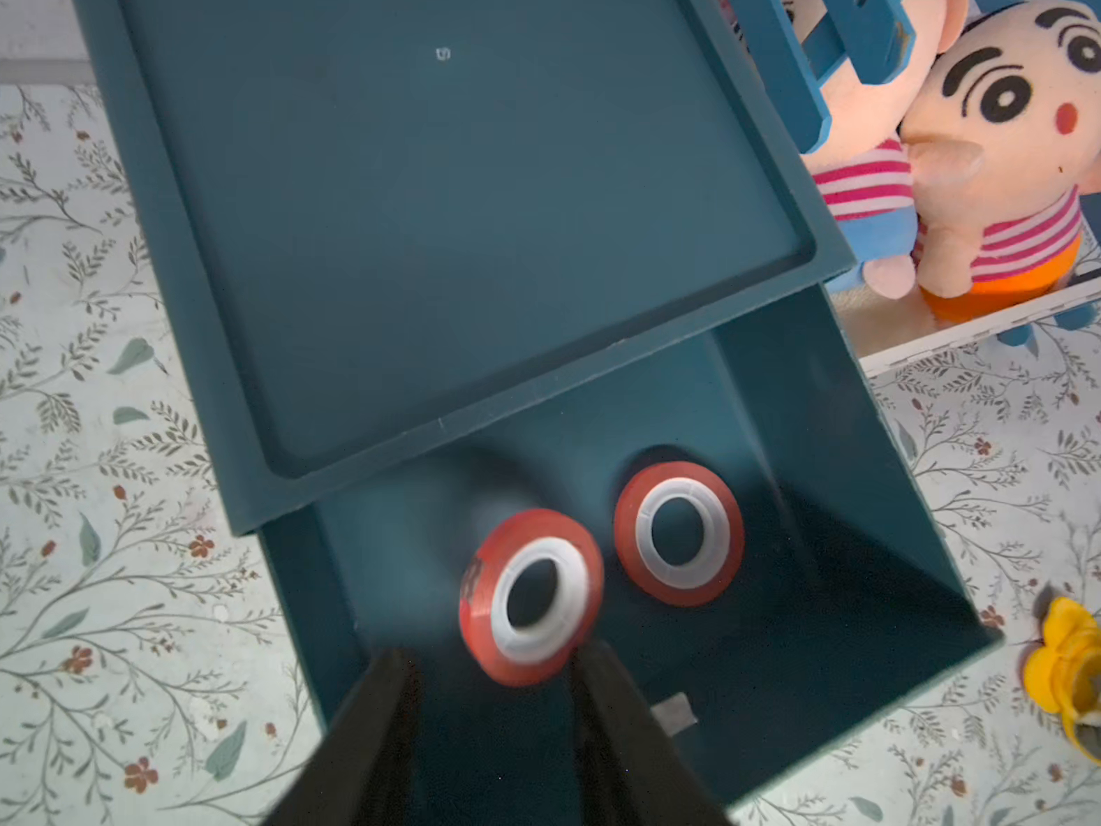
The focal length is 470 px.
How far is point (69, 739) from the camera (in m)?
0.28
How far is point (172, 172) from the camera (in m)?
0.12
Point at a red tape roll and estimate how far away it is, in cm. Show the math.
Position in the image: (521, 655)
Endpoints: (472, 563), (588, 632)
Apparent span = √((588 - 472)² + (632 - 563)²) = 135 px
Real span ≈ 4.8 cm
Distance from the camera = focal length · real span / apparent span = 470 · 4.8 / 135 = 16.7 cm
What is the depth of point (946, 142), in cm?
25.6
